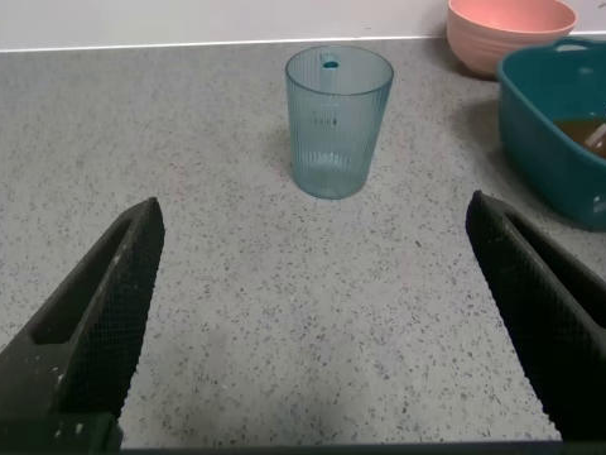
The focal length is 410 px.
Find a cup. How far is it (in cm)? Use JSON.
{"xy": [337, 121], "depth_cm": 30.7}
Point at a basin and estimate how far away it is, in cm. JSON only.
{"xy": [543, 133], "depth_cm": 31.9}
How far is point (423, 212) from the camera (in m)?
0.358
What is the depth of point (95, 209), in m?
0.366
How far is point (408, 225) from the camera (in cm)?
34.8
